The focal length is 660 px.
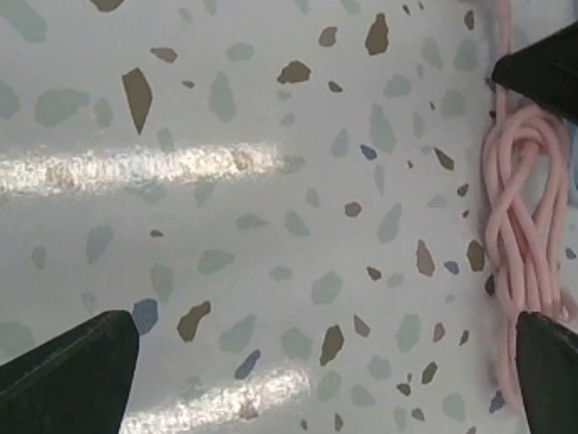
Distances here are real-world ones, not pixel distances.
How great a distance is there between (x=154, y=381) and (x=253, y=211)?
0.09 meters

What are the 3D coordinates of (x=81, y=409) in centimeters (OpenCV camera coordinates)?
(-3.7, 3.5, 12.3)

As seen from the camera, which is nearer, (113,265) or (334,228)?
(113,265)

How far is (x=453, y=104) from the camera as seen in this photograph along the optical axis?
37.2 centimetres

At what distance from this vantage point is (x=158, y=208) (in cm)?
28.3

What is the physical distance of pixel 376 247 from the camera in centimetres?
34.0

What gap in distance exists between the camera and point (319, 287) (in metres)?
0.32

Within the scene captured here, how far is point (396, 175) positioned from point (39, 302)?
185 mm

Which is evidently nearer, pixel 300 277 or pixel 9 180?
pixel 9 180

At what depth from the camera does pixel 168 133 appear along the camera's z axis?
0.29m

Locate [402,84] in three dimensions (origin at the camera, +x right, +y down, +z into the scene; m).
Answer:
(0.063, -0.073, 0.354)

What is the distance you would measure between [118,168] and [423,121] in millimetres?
171

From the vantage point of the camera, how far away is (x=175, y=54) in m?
0.29

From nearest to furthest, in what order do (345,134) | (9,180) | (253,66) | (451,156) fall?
1. (9,180)
2. (253,66)
3. (345,134)
4. (451,156)

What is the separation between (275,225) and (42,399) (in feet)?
0.68

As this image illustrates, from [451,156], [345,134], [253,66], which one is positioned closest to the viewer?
[253,66]

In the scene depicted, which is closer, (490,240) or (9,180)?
(9,180)

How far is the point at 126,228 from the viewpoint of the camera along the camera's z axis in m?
0.28

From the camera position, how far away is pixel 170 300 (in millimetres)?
284

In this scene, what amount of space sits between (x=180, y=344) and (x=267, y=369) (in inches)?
1.75

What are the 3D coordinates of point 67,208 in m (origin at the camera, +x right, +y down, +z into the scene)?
(-0.086, -0.003, 0.265)

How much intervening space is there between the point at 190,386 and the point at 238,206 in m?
0.08

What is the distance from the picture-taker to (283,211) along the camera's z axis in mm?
313
